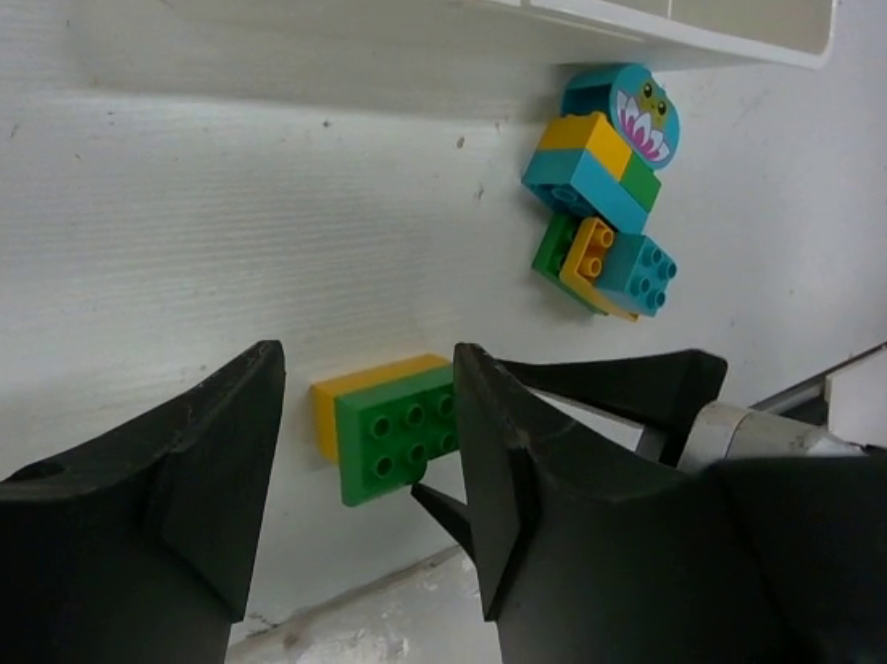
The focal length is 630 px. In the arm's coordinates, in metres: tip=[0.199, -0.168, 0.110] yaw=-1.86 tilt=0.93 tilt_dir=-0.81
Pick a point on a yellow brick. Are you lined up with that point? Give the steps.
Yellow brick: at (328, 390)
Spot straight below the gripper: (227, 301)
Error right in the picture ~ 0.038 m
Error up in the picture ~ -0.039 m
Picture right, in the arm's axes = (cos(yaw), sin(yaw)) = (cos(-1.86), sin(-1.86)) = (-0.285, -0.958)
Picture up, in the arm's axes = (-sin(yaw), cos(yaw)) = (0.958, -0.285)
Move = error right * picture right + error up * picture up = 0.038 * (-0.285, -0.958) + (-0.039) * (0.958, -0.285) = (-0.048, -0.025) m
Goal = tip + move = (0.199, -0.168) + (-0.048, -0.025) = (0.151, -0.193) m
Length of the move = sqrt((-0.048)**2 + (-0.025)**2) = 0.054 m
Lined up (within 0.02 m)? 0.054 >= 0.02, so no
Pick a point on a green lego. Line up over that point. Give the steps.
Green lego: at (395, 426)
Spot straight below the gripper: (227, 301)
Error right in the picture ~ 0.052 m
Error up in the picture ~ -0.049 m
Picture right, in the arm's axes = (cos(yaw), sin(yaw)) = (cos(-1.86), sin(-1.86)) = (-0.285, -0.958)
Picture up, in the arm's axes = (-sin(yaw), cos(yaw)) = (0.958, -0.285)
Move = error right * picture right + error up * picture up = 0.052 * (-0.285, -0.958) + (-0.049) * (0.958, -0.285) = (-0.062, -0.036) m
Goal = tip + move = (0.199, -0.168) + (-0.062, -0.036) = (0.137, -0.204) m
Length of the move = sqrt((-0.062)**2 + (-0.036)**2) = 0.072 m
Lined up to begin with (within 0.02 m)? 0.072 >= 0.02, so no
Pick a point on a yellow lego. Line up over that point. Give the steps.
Yellow lego: at (589, 132)
Spot straight below the gripper: (227, 301)
Error right in the picture ~ 0.168 m
Error up in the picture ~ 0.070 m
Picture right, in the arm's axes = (cos(yaw), sin(yaw)) = (cos(-1.86), sin(-1.86)) = (-0.285, -0.958)
Picture up, in the arm's axes = (-sin(yaw), cos(yaw)) = (0.958, -0.285)
Move = error right * picture right + error up * picture up = 0.168 * (-0.285, -0.958) + 0.070 * (0.958, -0.285) = (0.019, -0.181) m
Goal = tip + move = (0.199, -0.168) + (0.019, -0.181) = (0.218, -0.349) m
Length of the move = sqrt(0.019**2 + (-0.181)**2) = 0.182 m
Lined up to begin with (within 0.02 m)? 0.182 >= 0.02, so no
